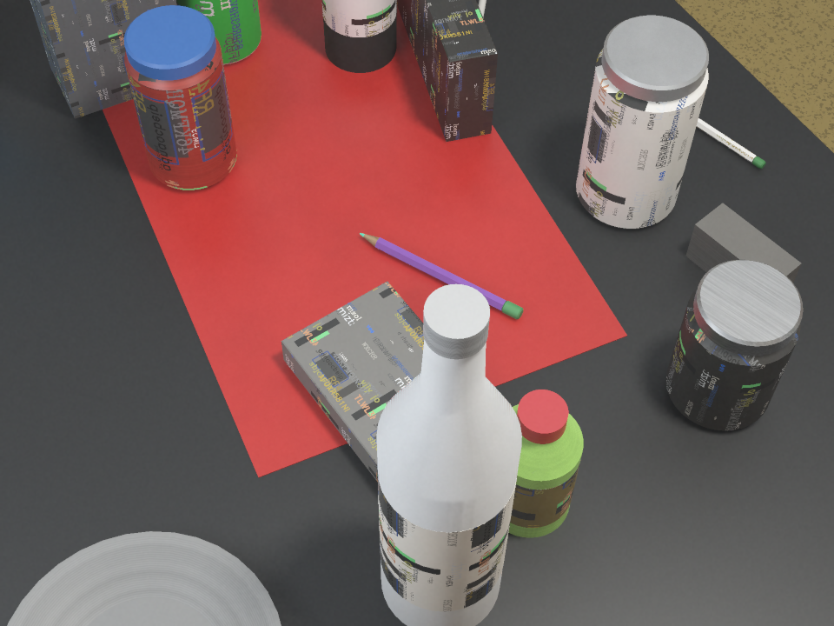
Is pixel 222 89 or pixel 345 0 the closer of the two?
pixel 222 89

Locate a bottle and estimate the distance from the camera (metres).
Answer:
[545,464], 0.793 metres

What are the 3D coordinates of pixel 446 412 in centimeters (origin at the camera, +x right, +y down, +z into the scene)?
(1.4, 4.8, 64.2)

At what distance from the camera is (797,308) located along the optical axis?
0.835m

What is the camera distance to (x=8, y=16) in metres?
1.132

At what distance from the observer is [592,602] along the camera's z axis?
2.751 feet

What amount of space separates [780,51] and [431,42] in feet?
4.784

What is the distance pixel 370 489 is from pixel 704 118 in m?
0.426

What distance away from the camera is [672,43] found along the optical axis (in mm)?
905

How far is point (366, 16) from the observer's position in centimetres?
104.6

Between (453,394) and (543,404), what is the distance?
0.553ft

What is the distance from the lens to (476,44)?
991mm

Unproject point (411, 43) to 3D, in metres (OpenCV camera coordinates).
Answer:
(-0.005, -0.226, 1.113)

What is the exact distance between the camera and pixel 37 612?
81.4 centimetres

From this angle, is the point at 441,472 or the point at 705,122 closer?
the point at 441,472

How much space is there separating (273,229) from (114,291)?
4.98 inches

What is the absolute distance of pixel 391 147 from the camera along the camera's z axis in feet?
3.449

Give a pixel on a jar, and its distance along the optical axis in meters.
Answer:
(641, 120), 0.904 meters

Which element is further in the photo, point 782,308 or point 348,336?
point 348,336
